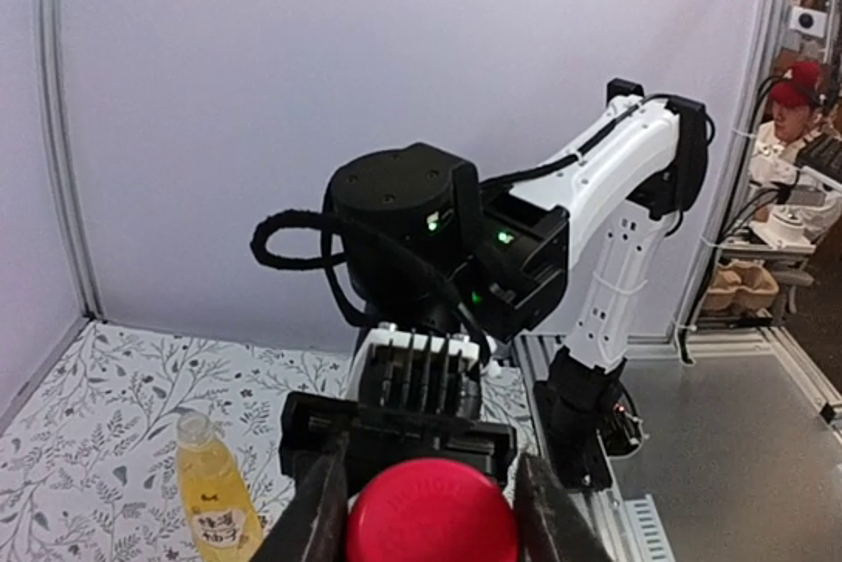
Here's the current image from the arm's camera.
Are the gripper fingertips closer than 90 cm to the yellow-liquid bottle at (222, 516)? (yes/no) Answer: yes
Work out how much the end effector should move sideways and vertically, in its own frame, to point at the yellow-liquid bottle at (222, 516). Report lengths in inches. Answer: left 6.7 in; down 11.6 in
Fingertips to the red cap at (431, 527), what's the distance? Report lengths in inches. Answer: 0.5 in
